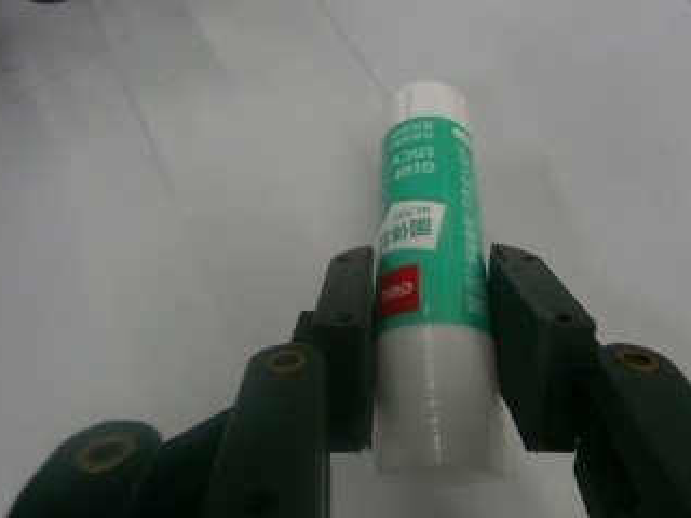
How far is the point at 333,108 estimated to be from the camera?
0.18m

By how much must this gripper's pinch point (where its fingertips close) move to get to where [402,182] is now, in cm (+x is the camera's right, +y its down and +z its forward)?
(-0.7, -2.3, -1.2)

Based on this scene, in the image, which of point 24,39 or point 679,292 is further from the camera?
point 24,39

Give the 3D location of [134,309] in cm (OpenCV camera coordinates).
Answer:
(-7.7, 1.9, 18.0)

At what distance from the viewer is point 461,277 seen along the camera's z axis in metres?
0.09

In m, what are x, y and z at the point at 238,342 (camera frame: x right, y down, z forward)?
(-0.037, 0.029, 0.167)

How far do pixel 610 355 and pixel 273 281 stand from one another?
0.401ft

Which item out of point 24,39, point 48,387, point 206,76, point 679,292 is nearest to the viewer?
point 679,292

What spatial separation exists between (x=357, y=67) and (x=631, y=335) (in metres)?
0.14

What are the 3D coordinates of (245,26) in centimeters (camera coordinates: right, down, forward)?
(-4.3, -10.1, 20.9)

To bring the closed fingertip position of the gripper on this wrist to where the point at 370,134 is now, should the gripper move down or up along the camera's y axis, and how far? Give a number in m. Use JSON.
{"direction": "up", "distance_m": 0.053}

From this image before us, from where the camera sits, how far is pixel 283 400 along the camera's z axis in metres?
0.06

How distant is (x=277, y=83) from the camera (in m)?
0.20

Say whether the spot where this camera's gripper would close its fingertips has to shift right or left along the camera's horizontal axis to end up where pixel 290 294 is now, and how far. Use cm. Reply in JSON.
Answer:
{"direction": "left", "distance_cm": 3.8}

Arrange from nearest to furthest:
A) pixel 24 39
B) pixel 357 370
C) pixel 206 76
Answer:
pixel 357 370, pixel 206 76, pixel 24 39

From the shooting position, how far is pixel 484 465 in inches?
2.90

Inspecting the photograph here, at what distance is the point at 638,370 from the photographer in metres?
0.06

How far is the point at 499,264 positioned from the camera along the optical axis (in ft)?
0.29

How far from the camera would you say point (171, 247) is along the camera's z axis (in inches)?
7.26

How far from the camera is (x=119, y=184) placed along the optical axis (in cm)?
19.9

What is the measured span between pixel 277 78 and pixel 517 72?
9.6 cm

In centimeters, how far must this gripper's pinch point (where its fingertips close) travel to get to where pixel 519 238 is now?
5.8

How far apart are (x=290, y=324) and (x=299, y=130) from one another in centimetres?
7.6

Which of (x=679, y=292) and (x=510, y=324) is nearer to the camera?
(x=510, y=324)

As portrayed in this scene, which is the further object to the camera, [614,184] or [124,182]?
[124,182]

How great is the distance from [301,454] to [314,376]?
0.01m

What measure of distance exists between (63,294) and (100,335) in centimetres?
2.5
